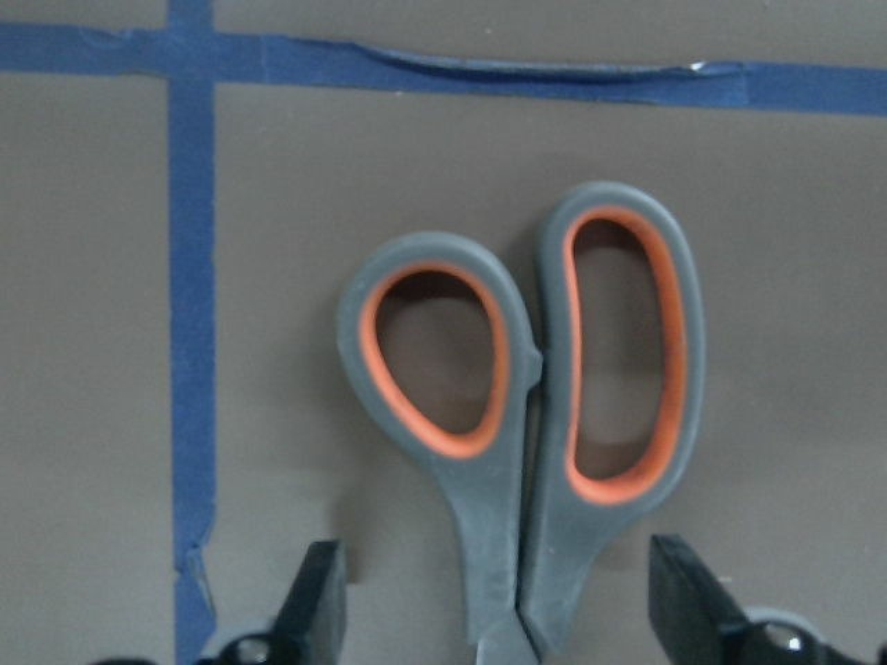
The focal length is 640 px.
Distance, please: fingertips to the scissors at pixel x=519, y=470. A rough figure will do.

Distance is 3 centimeters.

